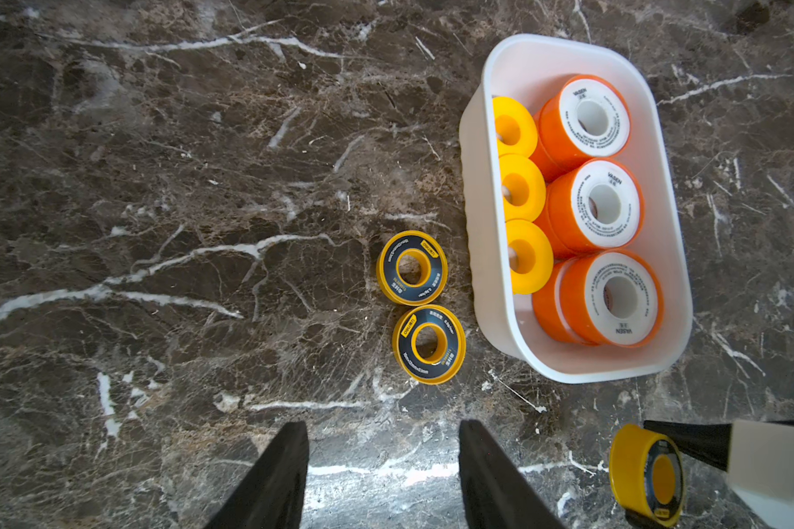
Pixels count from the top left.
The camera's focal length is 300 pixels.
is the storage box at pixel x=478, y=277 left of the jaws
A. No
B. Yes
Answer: A. No
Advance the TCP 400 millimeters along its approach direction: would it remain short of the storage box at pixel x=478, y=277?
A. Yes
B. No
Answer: B. No
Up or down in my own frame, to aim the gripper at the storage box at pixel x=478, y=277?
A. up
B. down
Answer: B. down
